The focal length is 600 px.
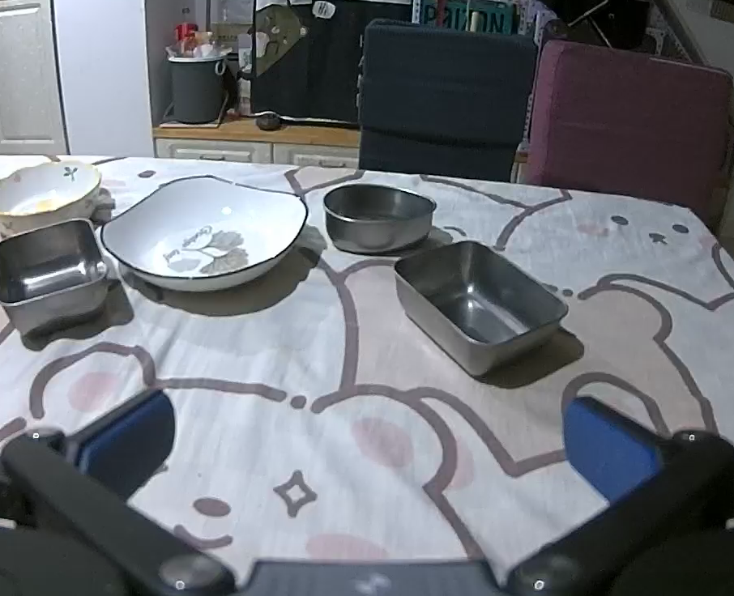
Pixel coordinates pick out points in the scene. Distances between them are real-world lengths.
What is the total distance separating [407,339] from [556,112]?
5.257ft

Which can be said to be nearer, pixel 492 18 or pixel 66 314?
pixel 66 314

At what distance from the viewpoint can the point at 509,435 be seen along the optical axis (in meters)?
0.416

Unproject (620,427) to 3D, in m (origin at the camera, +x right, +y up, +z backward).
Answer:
(0.048, -0.025, -0.106)

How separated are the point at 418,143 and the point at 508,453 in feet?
3.505

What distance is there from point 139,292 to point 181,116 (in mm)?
1984

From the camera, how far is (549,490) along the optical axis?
37.5cm

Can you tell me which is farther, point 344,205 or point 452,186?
point 452,186

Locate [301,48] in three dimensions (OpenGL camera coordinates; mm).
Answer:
(-251, 947, -2151)

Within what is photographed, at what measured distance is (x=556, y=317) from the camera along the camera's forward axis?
46.0 cm

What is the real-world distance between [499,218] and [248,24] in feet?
7.108

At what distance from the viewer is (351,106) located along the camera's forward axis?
2.251 meters

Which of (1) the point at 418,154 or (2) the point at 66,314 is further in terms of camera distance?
(1) the point at 418,154

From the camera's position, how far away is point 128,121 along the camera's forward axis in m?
2.261

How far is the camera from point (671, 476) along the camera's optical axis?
7.3 centimetres

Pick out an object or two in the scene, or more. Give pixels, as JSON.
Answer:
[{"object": "round steel bowl", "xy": [379, 217]}]

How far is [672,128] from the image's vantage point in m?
1.905

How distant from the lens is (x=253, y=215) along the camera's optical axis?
637 millimetres
